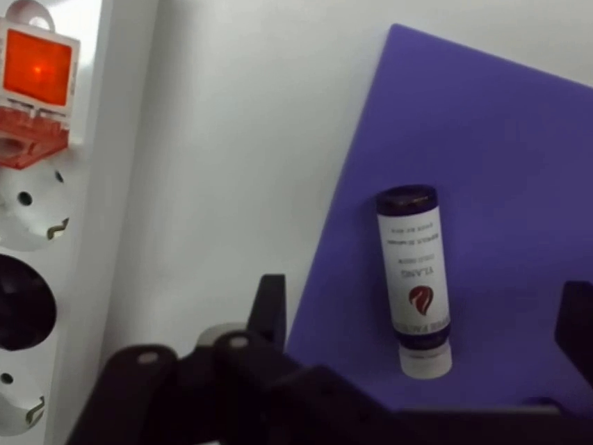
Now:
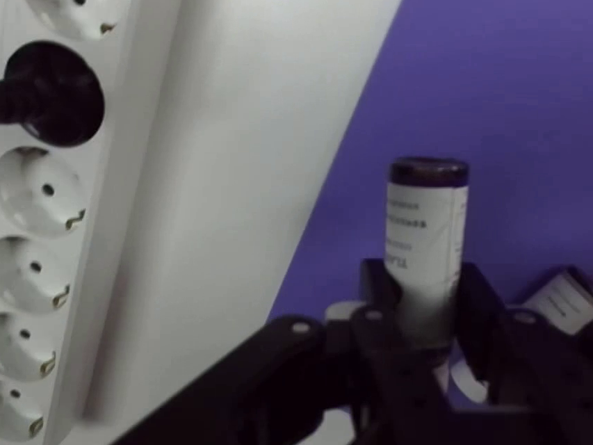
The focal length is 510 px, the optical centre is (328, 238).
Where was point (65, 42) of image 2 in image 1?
[10, 253]
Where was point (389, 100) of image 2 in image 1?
[346, 257]
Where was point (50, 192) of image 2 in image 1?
[9, 381]
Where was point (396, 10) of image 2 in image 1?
[342, 175]
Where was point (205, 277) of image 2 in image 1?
hidden
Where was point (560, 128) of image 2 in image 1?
[516, 270]
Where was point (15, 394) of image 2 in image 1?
out of view
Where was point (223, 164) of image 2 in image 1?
[186, 328]
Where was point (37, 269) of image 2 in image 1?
out of view
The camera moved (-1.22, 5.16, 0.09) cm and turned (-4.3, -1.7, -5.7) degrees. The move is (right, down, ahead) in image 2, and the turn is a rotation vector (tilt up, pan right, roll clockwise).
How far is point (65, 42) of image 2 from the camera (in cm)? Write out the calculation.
In image 1: (10, 253)
Lens distortion: small
Corrected for the turn = (10, 253) rotated by (4.3, 1.7, 5.7) degrees = (32, 184)
Parallax in y = 184 − 42 = 142 px
Pixels from centre = 184 − 238 = -54 px
Depth = (focal length × move down − pixels from centre × move ahead) ÷ parallax = (510 × 5.16 − (-54) × 0.09) ÷ 142 = (2631.6 − (-4.86)) ÷ 142 = 2636.46 ÷ 142 = 18.6 cm
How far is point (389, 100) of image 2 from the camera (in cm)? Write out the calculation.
In image 1: (346, 257)
Lens distortion: small
Corrected for the turn = (346, 257) rotated by (4.3, 1.7, 5.7) degrees = (361, 221)
Parallax in y = 221 − 100 = 121 px
Pixels from centre = 221 − 238 = -17 px
Depth = (focal length × move down − pixels from centre × move ahead) ÷ parallax = (510 × 5.16 − (-17) × 0.09) ÷ 121 = (2631.6 − (-1.53)) ÷ 121 = 2633.13 ÷ 121 = 21.8 cm
